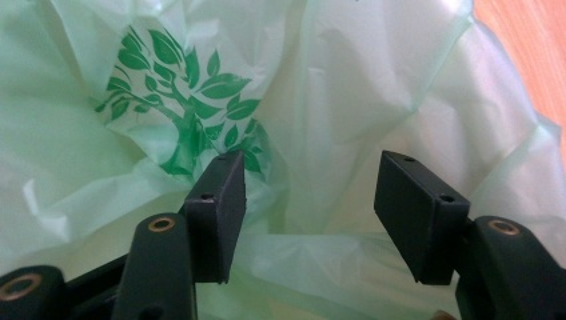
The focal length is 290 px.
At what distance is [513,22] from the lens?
0.278 m

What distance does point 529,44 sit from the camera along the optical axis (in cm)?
27.9

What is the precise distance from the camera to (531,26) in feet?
0.927

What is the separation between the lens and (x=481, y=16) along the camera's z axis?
0.272 m

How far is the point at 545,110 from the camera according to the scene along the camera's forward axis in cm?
27.4

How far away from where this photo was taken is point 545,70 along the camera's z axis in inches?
11.01

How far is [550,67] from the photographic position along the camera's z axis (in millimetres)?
281
